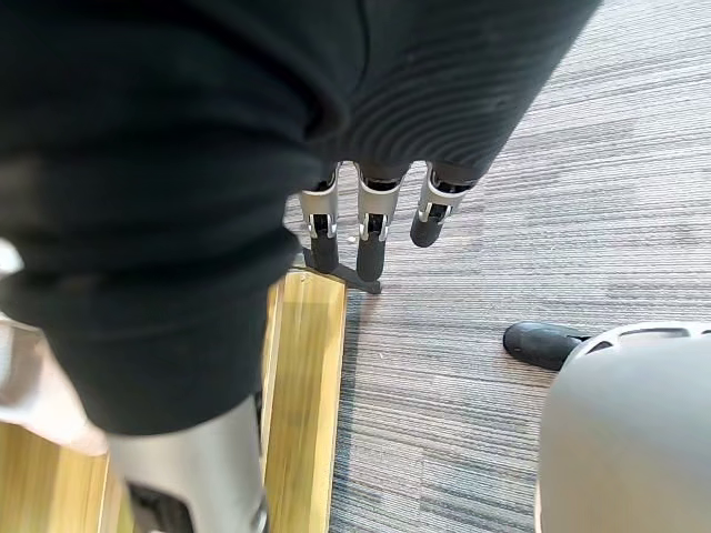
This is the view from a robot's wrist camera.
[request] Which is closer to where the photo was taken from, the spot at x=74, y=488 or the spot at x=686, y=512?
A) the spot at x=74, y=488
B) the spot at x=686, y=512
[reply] B) the spot at x=686, y=512
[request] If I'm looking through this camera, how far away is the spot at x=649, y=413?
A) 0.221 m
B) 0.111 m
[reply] B) 0.111 m
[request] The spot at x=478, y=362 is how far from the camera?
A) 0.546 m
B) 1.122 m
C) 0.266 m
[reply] A) 0.546 m
